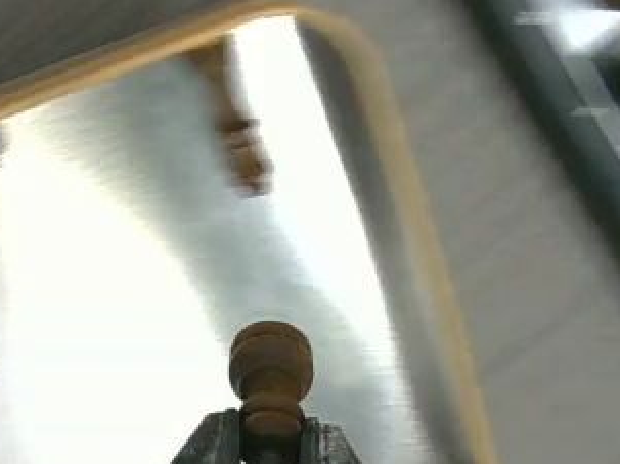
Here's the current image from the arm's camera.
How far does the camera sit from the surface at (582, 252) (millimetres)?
Approximately 284 millimetres.
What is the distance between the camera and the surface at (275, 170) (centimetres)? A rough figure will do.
26 centimetres.
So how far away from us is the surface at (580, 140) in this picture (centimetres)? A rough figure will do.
I'd estimate 26 centimetres.
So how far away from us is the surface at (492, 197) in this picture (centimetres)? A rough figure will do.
27 centimetres from the camera.
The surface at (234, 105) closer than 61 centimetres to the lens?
yes
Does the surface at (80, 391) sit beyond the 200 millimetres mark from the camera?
yes
